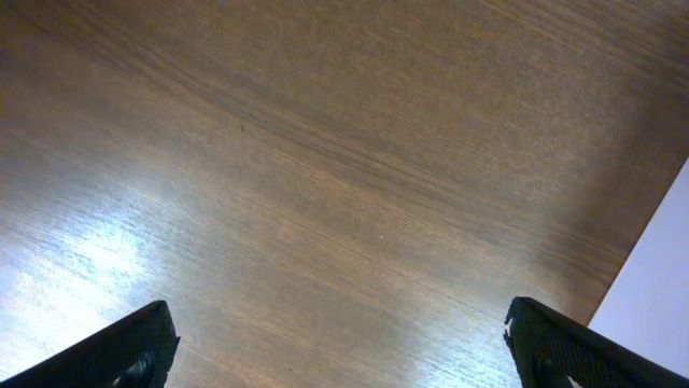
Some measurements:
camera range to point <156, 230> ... 0.34m
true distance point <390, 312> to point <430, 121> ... 0.18m
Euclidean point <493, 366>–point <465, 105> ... 0.24m
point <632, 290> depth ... 0.30m
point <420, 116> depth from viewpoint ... 0.29m
